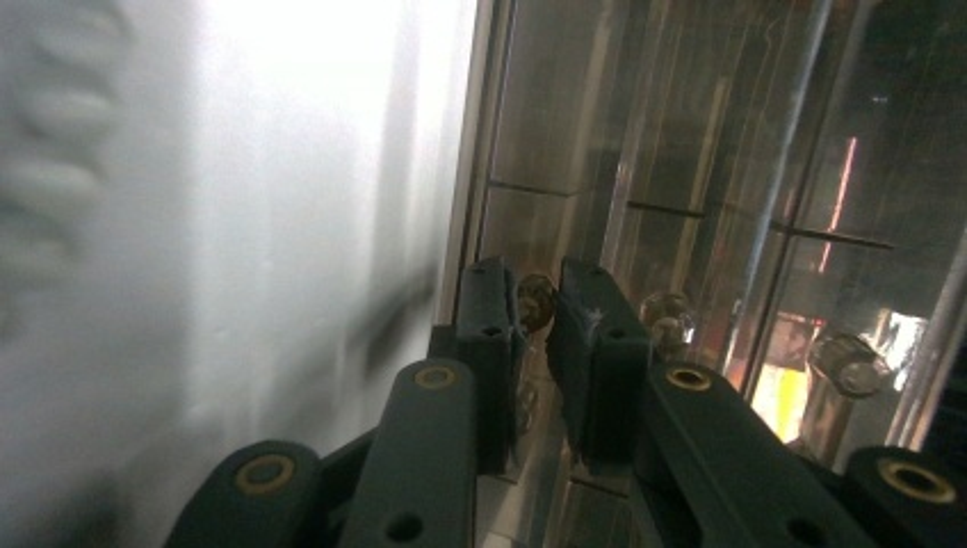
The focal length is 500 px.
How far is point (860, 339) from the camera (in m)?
0.098
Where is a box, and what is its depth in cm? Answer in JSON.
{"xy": [705, 206], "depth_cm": 10.6}
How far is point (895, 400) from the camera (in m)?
0.084
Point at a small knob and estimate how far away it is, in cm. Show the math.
Location: (537, 300)
Opposite edges: (537, 275), (537, 332)
Span in the image = 332 - 275 = 57 px
Physical span ≈ 1.1 cm
Distance from the camera = focal length × physical span / span in the image = 500 × 1.1 / 57 = 9.6 cm
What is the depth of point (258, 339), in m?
0.068
